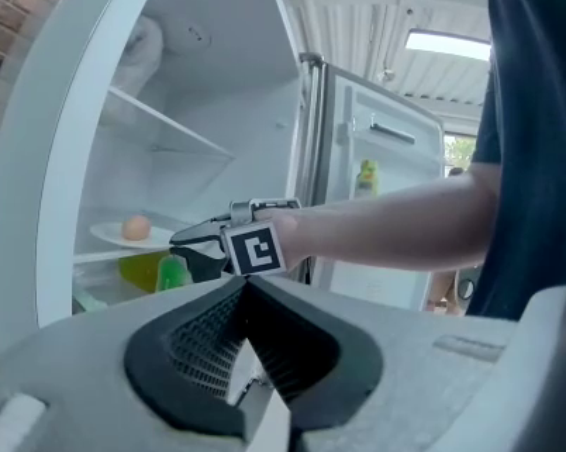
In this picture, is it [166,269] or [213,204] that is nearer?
[166,269]

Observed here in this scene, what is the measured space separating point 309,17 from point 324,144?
146.4 centimetres

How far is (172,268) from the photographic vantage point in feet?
1.42

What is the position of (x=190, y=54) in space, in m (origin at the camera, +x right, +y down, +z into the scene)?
(-0.195, -0.366, 0.333)

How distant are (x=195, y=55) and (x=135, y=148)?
0.30 m

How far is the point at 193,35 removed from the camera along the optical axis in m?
0.28

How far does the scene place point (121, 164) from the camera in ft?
1.46

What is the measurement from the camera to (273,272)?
0.695 feet

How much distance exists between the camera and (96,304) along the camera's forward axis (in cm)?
31.0

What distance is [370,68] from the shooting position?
199.0 cm

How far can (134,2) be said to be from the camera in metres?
0.05

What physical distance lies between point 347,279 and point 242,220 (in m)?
0.34

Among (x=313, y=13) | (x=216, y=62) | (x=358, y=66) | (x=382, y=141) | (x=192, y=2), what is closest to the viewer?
(x=192, y=2)

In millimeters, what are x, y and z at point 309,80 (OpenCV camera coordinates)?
(73, -344, 436)

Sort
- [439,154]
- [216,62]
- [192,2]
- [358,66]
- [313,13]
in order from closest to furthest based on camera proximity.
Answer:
[192,2]
[216,62]
[439,154]
[313,13]
[358,66]

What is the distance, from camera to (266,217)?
25.1 centimetres

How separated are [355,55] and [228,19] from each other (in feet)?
7.79

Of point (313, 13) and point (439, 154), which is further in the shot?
point (313, 13)

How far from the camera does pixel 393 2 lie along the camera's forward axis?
93.5 cm

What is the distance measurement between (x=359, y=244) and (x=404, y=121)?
48.8 cm

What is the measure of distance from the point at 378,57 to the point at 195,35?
2413mm

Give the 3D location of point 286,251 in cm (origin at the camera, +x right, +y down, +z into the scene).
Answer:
(0.4, 2.8, 24.2)

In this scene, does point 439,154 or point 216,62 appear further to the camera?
point 439,154
